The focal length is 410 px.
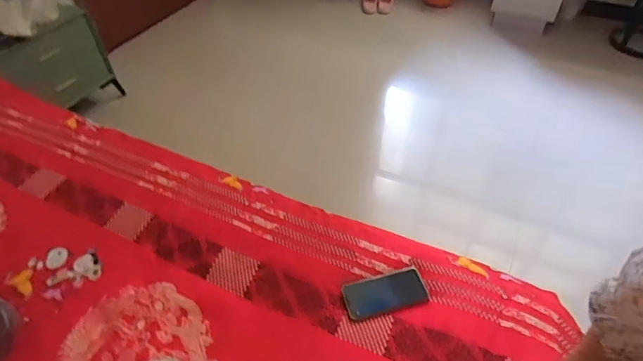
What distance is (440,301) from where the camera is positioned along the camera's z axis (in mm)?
807

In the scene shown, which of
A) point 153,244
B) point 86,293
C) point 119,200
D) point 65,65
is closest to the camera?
point 86,293

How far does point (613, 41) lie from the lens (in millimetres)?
2339

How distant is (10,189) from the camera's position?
105.8 centimetres

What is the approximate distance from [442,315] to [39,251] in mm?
863

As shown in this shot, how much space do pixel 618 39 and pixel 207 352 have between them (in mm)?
2693

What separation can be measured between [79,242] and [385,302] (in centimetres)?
67.7

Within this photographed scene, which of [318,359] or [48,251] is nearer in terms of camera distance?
[318,359]

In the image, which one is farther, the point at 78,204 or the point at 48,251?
the point at 78,204

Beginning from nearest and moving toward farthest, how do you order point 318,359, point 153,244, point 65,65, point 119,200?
1. point 318,359
2. point 153,244
3. point 119,200
4. point 65,65

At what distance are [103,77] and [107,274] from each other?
5.605 feet

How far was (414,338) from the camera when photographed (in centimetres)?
75.2

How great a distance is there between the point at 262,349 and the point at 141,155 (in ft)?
2.268

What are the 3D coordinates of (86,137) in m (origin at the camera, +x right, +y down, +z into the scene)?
(-0.689, -0.127, 1.213)

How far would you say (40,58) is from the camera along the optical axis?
2043 millimetres

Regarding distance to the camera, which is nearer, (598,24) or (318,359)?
(318,359)

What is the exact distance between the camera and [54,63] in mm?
2089

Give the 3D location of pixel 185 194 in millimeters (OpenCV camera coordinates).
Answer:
(-338, 36, 1029)

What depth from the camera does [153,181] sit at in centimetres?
106.4

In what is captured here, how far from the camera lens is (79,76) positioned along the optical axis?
7.138 feet

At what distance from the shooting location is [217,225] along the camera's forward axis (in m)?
0.957

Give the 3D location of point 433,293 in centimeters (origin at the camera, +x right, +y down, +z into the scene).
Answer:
(22.0, 22.3, 81.9)

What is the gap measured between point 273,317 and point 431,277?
327 millimetres
